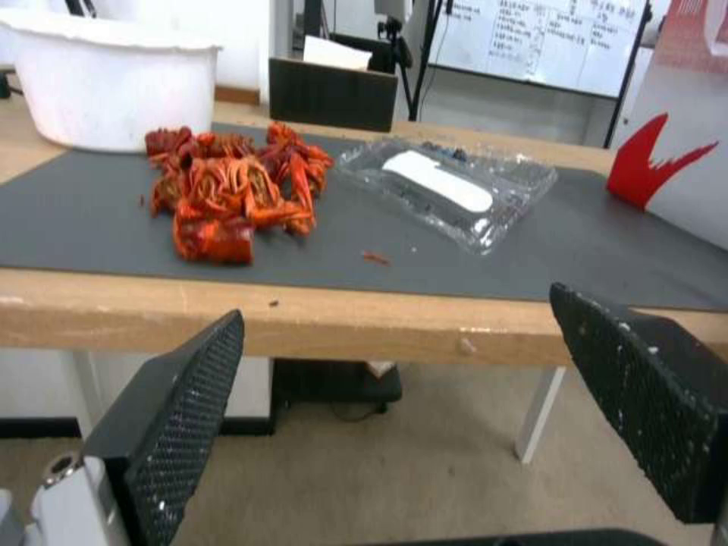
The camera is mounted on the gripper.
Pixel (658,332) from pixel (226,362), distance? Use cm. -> 11.1 centimetres
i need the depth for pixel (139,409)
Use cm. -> 7.6 centimetres
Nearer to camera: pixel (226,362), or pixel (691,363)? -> pixel (691,363)
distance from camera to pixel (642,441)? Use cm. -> 8.0 centimetres
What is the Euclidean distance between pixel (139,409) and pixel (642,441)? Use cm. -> 10.8 centimetres
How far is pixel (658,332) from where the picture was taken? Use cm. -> 8.3 centimetres
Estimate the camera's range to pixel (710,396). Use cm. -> 6.7 centimetres
